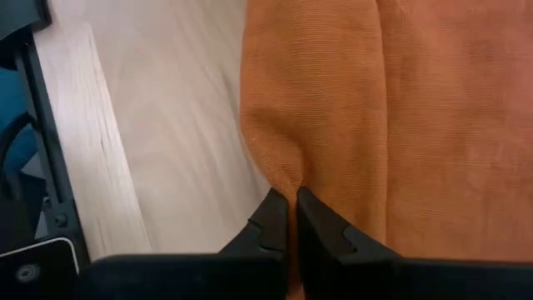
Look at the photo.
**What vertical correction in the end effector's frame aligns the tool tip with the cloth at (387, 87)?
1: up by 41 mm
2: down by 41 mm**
1

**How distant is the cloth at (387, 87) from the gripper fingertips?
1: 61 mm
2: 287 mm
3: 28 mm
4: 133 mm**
1

